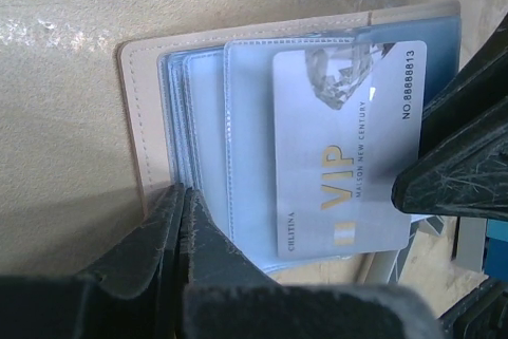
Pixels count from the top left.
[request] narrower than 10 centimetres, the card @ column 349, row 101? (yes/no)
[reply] yes
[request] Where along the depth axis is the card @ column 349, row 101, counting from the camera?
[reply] 14.5 centimetres
